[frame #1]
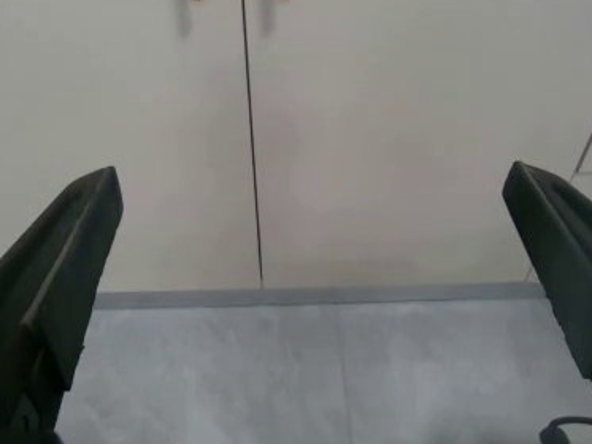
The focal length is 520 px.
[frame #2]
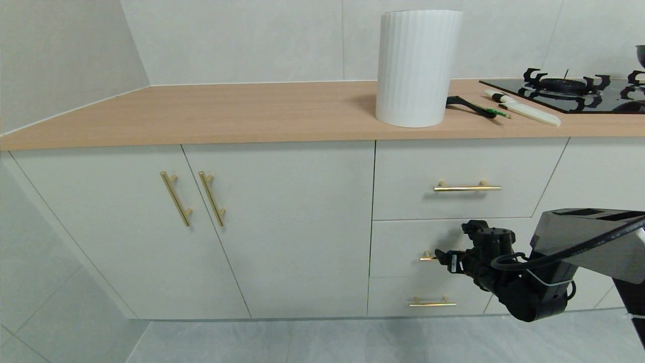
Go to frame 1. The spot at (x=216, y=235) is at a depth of 69.8 centimeters.
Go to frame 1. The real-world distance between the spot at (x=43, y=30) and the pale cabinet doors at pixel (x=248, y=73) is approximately 19.0 centimeters.
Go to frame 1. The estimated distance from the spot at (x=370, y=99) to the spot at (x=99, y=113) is 27.8 centimeters.
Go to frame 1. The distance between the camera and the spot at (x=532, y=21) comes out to 45.9 centimeters.
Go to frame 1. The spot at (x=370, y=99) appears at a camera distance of 51.6 centimeters.
